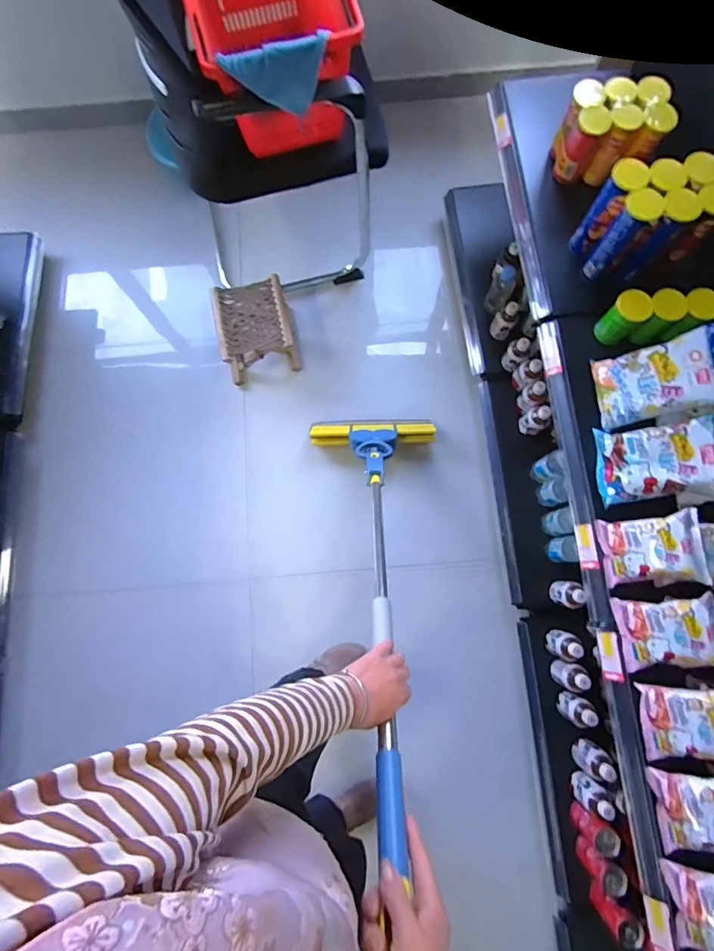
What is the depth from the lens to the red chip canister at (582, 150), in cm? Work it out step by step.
Edge pixels: (603, 105), (557, 182)
Real span across the line of sight ≈ 20.5 cm
Apparent span = √((603 − 557)² + (182 − 105)²) = 90 px
Focal length ≈ 450 px
Depth = focal length × real span / apparent span = 450 × 20.5 / 90 = 102.5 cm
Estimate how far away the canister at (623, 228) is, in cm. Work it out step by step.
Edge pixels: (654, 190), (595, 280)
Real span across the line of sight ≈ 22.6 cm
Apparent span = √((654 − 595)² + (280 − 190)²) = 108 px
Depth = focal length × real span / apparent span = 450 × 22.6 / 108 = 94.2 cm
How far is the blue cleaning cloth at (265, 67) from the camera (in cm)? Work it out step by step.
Edge pixels: (215, 62), (322, 62)
Real span across the line of sight ≈ 20.5 cm
Apparent span = 322 − 215 = 107 px
Depth = focal length × real span / apparent span = 450 × 20.5 / 107 = 86.2 cm
